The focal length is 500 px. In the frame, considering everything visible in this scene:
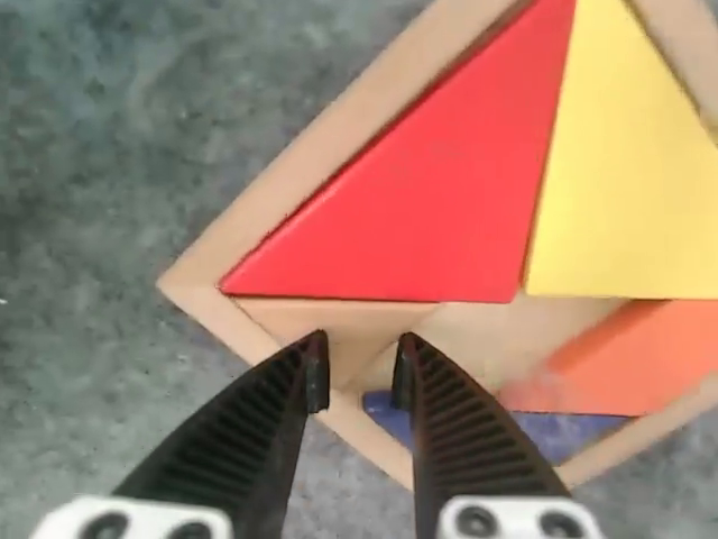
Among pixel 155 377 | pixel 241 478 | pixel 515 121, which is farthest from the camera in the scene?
pixel 155 377

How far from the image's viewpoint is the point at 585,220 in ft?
0.37

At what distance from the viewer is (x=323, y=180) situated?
0.11 metres

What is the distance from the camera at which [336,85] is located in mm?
109

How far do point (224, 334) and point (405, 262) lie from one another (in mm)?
47

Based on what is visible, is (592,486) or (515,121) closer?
(515,121)

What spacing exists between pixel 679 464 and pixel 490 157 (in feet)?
0.38

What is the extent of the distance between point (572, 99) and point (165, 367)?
118 mm

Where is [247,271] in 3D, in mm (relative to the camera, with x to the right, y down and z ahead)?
(-28, 0, 115)

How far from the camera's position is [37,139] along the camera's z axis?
0.11 metres

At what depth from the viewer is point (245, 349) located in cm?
12.5

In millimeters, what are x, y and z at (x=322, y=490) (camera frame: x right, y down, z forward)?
(-14, 67, 155)

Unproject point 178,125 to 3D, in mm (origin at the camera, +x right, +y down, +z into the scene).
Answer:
(-42, -32, 112)

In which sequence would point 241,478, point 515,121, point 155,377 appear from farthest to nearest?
point 155,377, point 515,121, point 241,478

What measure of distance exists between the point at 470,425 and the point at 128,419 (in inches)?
3.94

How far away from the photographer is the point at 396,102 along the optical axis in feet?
0.34

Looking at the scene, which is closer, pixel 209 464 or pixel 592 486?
pixel 209 464

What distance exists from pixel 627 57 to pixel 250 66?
0.249ft

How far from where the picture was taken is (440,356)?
114 mm

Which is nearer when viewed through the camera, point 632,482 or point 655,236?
point 655,236

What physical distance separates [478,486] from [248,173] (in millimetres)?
80

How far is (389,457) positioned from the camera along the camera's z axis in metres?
0.14

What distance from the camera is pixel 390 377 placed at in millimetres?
132
